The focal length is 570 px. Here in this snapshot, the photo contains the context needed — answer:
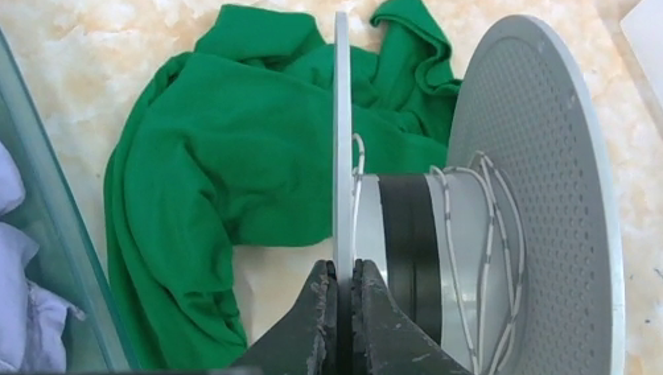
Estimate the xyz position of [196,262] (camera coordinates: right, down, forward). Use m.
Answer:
(-0.078, 0.043, 0.329)

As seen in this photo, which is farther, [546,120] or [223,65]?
[223,65]

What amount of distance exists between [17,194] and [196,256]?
134 mm

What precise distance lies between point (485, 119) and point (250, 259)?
23.5cm

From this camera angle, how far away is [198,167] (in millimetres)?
353

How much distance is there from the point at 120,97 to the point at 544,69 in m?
0.341

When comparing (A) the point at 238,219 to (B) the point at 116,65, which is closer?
(A) the point at 238,219

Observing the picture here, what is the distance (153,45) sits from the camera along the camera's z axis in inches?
17.55

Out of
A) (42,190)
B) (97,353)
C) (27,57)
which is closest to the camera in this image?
(42,190)

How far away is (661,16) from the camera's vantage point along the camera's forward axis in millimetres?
468

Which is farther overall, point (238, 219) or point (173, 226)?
point (238, 219)

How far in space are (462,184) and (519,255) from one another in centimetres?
3.3

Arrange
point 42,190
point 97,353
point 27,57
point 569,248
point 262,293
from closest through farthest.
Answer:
point 569,248 < point 42,190 < point 97,353 < point 262,293 < point 27,57

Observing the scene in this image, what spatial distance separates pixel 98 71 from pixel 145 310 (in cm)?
18.9

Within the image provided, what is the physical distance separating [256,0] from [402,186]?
12.51 inches

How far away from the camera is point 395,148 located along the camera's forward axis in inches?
15.69

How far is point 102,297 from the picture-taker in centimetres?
31.2

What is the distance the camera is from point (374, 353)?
0.085 metres

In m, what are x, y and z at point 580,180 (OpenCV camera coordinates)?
(0.067, -0.002, 0.152)

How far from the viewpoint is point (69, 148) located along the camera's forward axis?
1.351ft

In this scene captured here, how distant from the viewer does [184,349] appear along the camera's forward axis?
1.167ft

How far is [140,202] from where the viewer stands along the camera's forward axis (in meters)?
0.351

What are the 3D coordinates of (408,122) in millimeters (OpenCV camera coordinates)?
(58, -49, 429)
